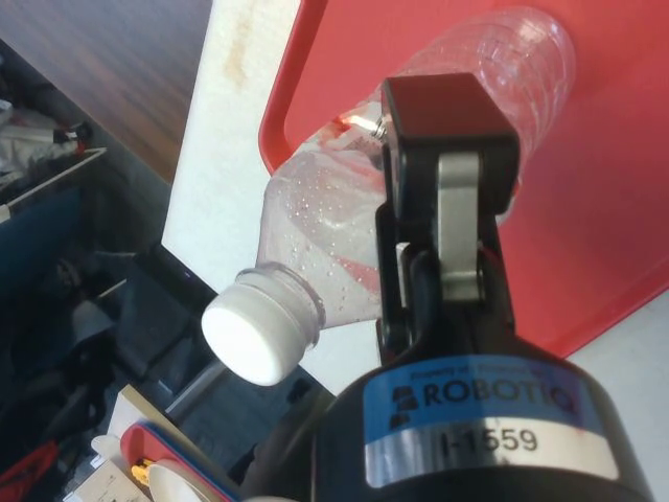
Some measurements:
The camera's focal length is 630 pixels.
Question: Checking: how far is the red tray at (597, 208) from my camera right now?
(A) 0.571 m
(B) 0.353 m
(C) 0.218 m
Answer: (B) 0.353 m

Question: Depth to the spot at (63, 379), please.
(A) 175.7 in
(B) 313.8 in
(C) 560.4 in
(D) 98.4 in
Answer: (D) 98.4 in

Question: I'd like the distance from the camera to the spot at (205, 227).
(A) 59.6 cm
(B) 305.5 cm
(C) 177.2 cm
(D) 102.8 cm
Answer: (A) 59.6 cm

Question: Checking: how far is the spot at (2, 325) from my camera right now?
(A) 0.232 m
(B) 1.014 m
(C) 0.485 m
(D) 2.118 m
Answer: (D) 2.118 m

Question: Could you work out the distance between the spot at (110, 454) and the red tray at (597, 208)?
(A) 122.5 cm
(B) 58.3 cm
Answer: (A) 122.5 cm

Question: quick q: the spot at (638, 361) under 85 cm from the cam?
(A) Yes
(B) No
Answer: (A) Yes

